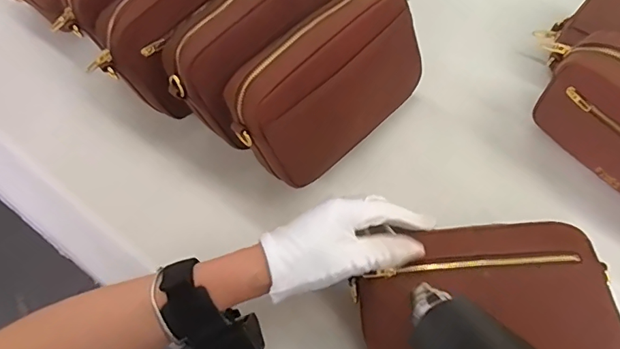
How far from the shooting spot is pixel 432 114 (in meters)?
0.521

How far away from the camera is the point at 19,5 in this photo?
1.824 ft

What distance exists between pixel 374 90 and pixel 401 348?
227 mm

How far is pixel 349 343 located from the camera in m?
0.428

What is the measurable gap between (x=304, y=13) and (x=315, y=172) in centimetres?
15.2

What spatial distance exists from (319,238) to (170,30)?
24.1 centimetres

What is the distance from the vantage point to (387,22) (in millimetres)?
412

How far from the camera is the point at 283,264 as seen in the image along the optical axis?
1.193ft

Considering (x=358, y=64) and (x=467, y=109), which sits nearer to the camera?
(x=358, y=64)

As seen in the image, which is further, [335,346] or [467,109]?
[467,109]

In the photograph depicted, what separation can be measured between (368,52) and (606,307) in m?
0.279

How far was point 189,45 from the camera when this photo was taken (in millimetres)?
405

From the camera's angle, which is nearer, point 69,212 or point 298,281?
point 298,281

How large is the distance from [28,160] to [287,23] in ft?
1.054

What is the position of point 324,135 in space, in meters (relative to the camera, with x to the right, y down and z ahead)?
(0.014, -0.037, 0.434)

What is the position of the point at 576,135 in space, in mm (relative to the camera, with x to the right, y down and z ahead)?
(255, -38, 433)

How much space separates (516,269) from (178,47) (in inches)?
13.25

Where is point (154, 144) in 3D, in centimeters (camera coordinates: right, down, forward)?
(-16.7, -3.4, 51.0)

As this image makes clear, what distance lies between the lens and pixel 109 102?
52.6 cm

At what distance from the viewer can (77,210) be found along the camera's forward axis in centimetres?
49.8

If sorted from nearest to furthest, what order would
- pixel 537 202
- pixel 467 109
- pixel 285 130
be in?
pixel 285 130
pixel 537 202
pixel 467 109

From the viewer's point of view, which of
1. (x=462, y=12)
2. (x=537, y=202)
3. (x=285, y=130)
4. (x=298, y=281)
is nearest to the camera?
(x=298, y=281)

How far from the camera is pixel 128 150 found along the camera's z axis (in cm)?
51.1
